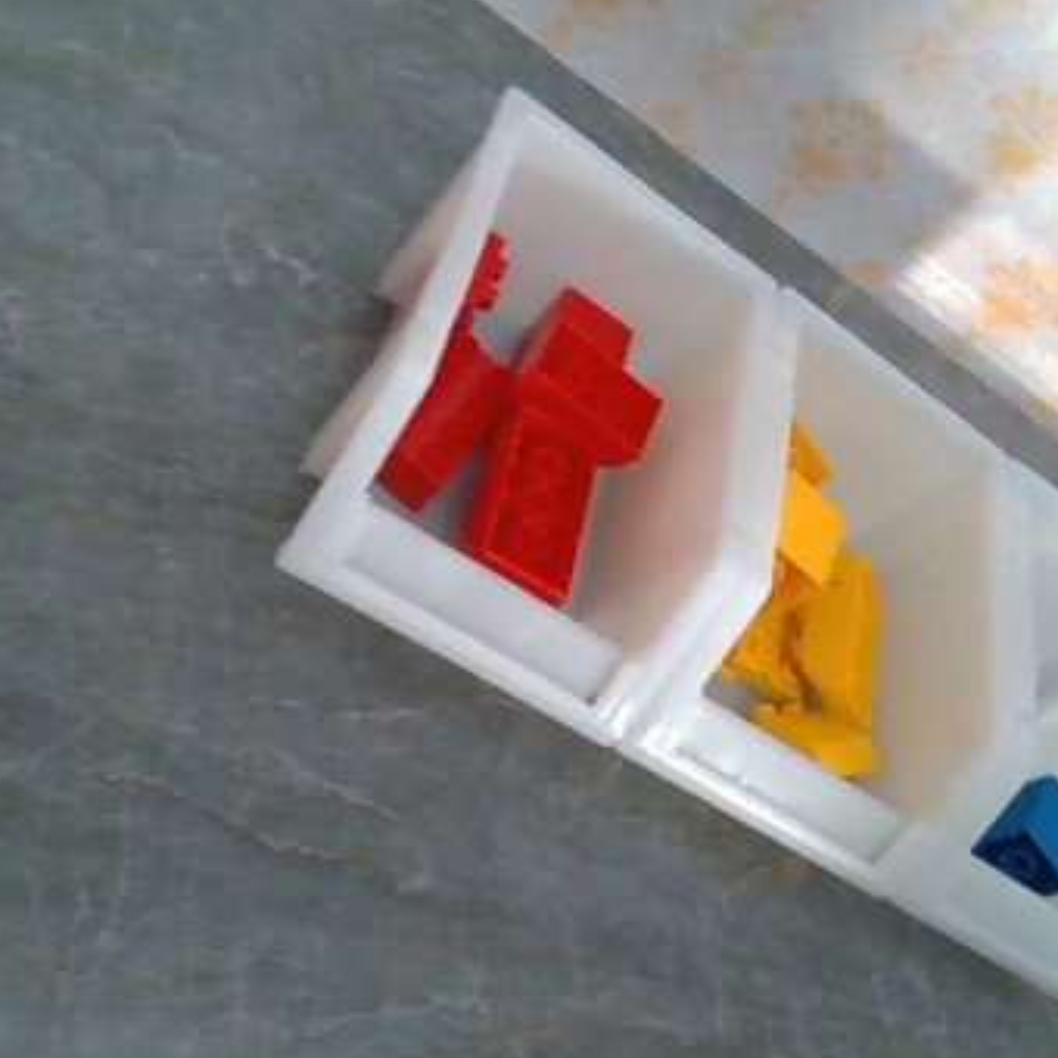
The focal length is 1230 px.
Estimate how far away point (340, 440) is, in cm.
37.1
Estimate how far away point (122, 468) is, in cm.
36.1
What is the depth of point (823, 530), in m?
0.431
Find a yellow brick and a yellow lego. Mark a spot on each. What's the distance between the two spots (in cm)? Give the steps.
Yellow brick: at (841, 748), depth ≈ 42.8 cm
Yellow lego: at (841, 617), depth ≈ 44.8 cm
Difference in the image plane ≈ 4.7 cm
Depth difference = 44.8 - 42.8 = 2.0 cm
Distance = sqrt(difference in the image plane^2 + depth difference^2) = sqrt(4.7^2 + 2.0^2) = 5.1 cm
